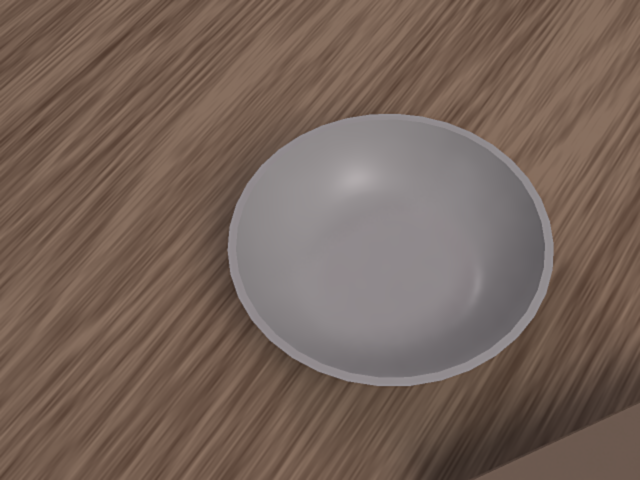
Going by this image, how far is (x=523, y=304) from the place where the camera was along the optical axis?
0.29 meters

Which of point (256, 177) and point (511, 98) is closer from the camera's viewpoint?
point (256, 177)

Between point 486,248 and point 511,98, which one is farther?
point 511,98

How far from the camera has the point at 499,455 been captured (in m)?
0.29

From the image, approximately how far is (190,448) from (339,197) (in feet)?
0.37

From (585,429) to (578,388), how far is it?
0.04 m

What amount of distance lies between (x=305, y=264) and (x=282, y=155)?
0.04m

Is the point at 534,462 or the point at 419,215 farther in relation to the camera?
the point at 419,215

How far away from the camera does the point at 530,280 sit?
0.978 ft

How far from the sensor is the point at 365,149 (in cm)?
33.9

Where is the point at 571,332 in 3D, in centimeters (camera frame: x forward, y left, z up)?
(31.1, -9.2, -3.4)

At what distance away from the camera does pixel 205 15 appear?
41.3 centimetres

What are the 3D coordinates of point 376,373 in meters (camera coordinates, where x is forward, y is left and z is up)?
(0.286, -0.019, -0.045)

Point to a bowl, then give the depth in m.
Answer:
(390, 250), 0.329 m

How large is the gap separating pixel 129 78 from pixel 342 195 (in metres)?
0.12

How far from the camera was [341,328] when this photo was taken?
1.023ft

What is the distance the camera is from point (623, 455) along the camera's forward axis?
255mm

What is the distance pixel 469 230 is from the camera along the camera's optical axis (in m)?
0.33
